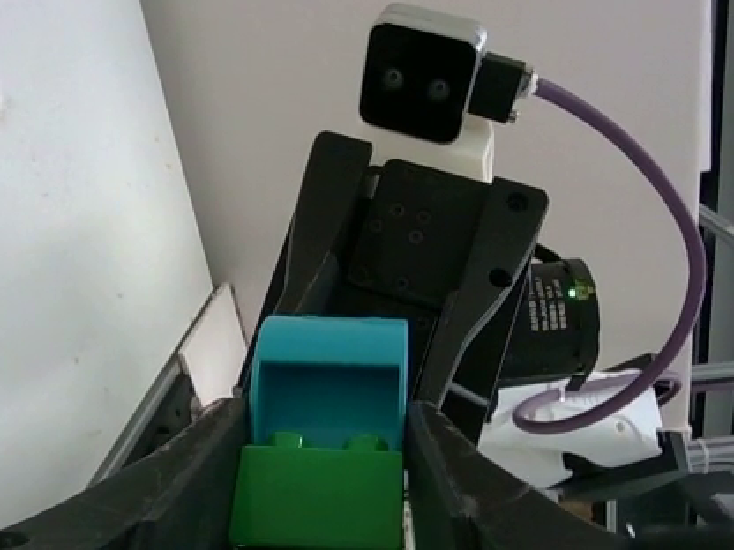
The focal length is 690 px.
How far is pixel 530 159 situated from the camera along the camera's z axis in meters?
0.760

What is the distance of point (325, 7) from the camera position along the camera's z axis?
0.706 meters

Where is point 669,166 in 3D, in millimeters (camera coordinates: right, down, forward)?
(328, -117, 760)

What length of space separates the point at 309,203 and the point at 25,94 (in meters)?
0.295

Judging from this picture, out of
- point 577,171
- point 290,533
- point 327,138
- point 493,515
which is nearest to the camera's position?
point 493,515

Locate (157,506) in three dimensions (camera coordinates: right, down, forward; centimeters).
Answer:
(-2.7, 3.0, 8.6)

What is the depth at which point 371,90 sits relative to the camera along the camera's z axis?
27.0 cm

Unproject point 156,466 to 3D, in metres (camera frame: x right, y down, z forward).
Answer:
(-0.031, 0.029, 0.100)

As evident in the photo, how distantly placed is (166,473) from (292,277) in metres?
0.117

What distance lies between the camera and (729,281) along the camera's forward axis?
4036 mm

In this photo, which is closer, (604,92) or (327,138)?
(327,138)

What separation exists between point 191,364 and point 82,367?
19.4 centimetres

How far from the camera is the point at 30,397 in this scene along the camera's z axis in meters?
0.394

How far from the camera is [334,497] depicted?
0.122 metres

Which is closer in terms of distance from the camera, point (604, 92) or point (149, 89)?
point (149, 89)

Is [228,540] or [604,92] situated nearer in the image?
[228,540]

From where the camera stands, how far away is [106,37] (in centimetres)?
57.5

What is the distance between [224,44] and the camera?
0.719 metres

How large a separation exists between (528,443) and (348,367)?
15.53 inches

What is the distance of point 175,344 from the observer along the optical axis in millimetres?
629

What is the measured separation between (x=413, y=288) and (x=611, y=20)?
0.578m

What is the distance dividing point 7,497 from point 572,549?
37.2cm

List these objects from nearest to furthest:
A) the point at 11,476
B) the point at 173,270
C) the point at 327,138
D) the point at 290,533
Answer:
the point at 290,533 → the point at 327,138 → the point at 11,476 → the point at 173,270
